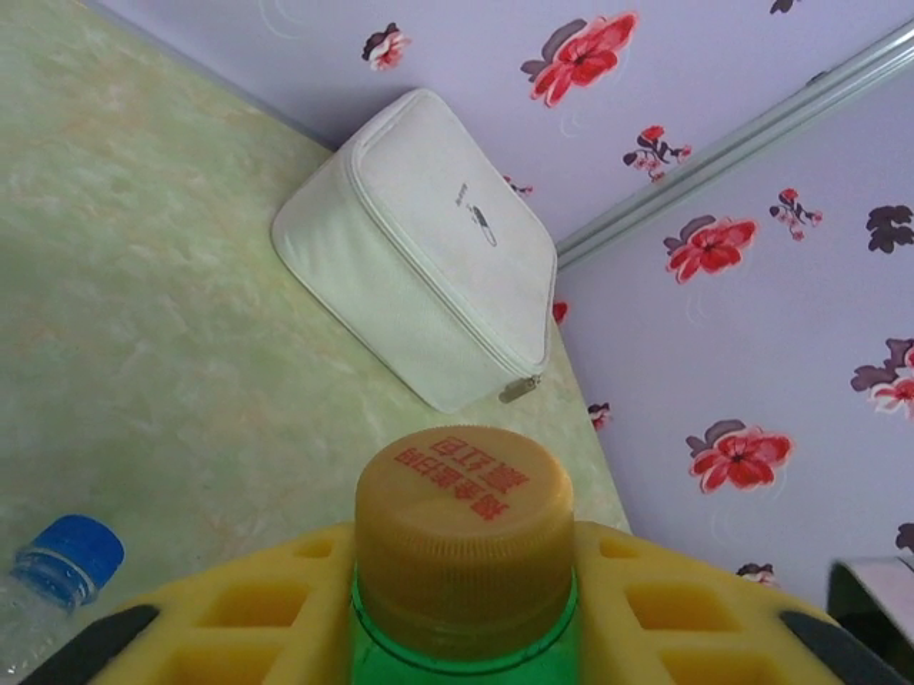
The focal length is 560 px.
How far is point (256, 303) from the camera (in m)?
0.374
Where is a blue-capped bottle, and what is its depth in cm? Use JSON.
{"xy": [59, 574], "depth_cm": 19.6}
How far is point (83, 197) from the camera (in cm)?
31.0
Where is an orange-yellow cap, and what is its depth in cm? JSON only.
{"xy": [464, 507], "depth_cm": 6.9}
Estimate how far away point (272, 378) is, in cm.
35.5
